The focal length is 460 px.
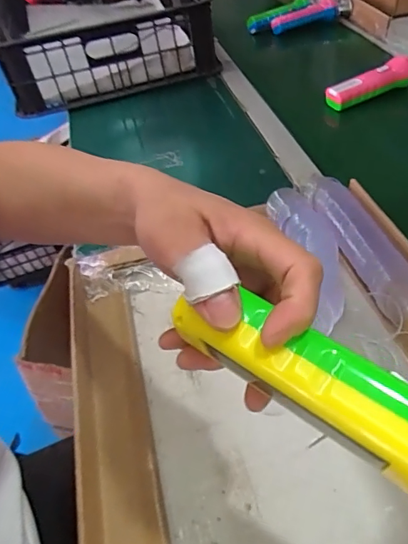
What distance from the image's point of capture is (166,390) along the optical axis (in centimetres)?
43.8

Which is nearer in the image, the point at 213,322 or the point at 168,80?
the point at 213,322

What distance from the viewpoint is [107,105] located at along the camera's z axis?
893 mm

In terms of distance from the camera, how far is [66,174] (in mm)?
334

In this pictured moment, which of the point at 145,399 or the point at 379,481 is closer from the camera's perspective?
the point at 379,481

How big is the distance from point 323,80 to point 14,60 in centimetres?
67.3

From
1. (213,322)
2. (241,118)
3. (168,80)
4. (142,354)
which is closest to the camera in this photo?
(213,322)

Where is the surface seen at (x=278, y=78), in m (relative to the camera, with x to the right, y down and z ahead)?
(0.192, -0.498, 1.137)

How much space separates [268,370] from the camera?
0.199m

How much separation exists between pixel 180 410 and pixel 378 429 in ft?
0.858

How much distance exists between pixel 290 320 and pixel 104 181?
16.8 centimetres

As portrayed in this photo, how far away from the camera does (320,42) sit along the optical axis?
3.458 ft

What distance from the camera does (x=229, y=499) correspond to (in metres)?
0.364

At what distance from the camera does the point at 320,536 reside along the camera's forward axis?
1.099 feet

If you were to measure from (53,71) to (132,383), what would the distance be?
624mm

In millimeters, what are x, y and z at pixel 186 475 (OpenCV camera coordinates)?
(-12, 160, 383)

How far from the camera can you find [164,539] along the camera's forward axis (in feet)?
1.160

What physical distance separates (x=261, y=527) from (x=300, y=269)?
240mm

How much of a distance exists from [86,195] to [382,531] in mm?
308

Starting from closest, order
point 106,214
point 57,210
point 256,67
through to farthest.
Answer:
point 106,214
point 57,210
point 256,67

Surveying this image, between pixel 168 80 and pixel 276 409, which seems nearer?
pixel 276 409

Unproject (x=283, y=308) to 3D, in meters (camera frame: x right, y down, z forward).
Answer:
(0.033, 0.015, 0.191)

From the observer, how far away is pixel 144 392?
44.1 centimetres
